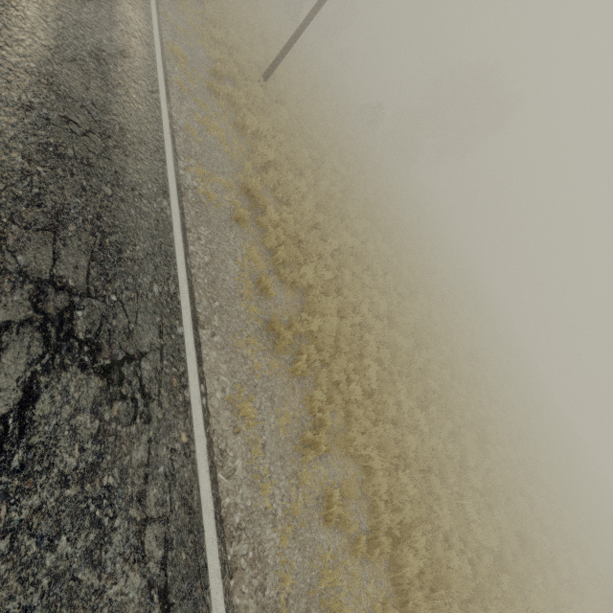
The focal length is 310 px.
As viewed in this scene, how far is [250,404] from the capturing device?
5.12 metres

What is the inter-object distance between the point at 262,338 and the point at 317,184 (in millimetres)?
9129

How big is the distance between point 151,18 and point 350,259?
966cm

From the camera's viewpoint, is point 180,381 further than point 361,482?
No

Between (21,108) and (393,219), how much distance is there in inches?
756

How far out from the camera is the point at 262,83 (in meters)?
13.7

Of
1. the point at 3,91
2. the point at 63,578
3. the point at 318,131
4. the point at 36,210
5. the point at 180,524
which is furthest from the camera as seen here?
the point at 318,131

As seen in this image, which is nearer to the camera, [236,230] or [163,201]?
[163,201]

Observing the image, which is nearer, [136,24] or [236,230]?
[236,230]

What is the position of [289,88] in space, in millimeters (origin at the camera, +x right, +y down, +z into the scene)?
(-926, -12042, 16938)

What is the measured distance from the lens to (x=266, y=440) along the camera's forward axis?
206 inches

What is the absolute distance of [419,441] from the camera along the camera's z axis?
338 inches

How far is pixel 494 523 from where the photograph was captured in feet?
30.2

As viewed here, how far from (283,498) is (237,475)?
0.95 metres

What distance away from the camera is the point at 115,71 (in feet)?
22.2

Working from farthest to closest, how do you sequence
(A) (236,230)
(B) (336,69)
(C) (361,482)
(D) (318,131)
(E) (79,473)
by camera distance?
(B) (336,69)
(D) (318,131)
(A) (236,230)
(C) (361,482)
(E) (79,473)

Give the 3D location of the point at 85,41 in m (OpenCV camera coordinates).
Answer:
(-4.69, -5.62, 6.51)

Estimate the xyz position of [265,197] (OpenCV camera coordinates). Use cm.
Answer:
(-117, -312, 879)

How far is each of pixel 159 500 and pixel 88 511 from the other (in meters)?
0.71

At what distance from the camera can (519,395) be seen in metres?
22.2

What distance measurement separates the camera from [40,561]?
267cm

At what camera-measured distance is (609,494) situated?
30219 millimetres

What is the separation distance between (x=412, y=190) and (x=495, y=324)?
1743 cm
